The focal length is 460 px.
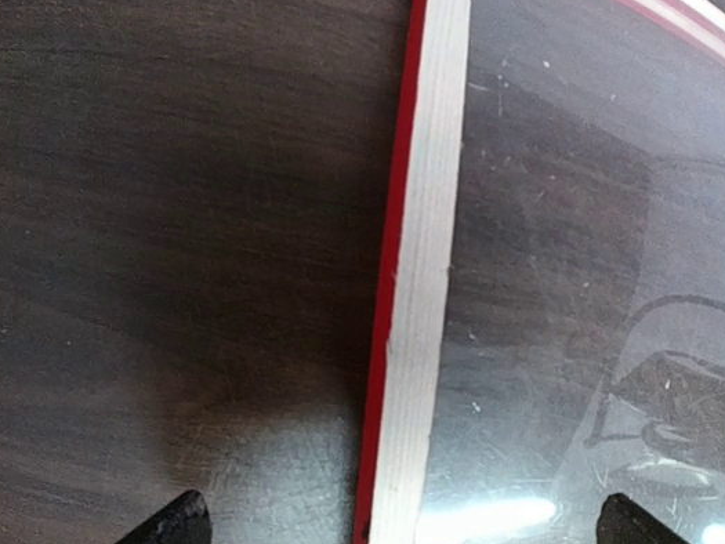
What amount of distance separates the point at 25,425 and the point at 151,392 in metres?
0.049

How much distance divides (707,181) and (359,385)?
19.8 centimetres

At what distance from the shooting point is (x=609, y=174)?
0.171 m

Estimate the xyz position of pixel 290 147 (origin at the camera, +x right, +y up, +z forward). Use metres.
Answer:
(-0.023, 0.039, 0.143)

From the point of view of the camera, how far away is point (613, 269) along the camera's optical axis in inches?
6.71

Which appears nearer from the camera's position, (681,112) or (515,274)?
(515,274)

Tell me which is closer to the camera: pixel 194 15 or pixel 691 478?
pixel 194 15

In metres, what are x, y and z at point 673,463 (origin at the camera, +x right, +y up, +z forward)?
(0.152, -0.095, 0.180)

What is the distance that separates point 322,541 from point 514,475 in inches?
2.98

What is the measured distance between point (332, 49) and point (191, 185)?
2.57 inches

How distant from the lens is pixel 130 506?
0.129 metres

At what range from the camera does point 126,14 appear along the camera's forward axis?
0.426 ft

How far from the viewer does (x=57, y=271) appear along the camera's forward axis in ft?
0.412

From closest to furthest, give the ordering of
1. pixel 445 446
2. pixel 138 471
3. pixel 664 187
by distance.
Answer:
pixel 138 471, pixel 445 446, pixel 664 187

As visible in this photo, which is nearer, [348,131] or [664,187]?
[348,131]

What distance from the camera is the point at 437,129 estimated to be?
151 millimetres

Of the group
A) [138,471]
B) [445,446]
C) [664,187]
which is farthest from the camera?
[664,187]

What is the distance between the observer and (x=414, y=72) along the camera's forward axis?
0.150m

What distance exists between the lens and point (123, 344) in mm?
130

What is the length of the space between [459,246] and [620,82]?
0.376 ft

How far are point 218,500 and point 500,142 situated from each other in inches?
6.20

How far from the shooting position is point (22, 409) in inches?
4.77

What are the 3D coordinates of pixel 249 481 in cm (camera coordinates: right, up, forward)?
(-3.8, -6.7, 13.8)
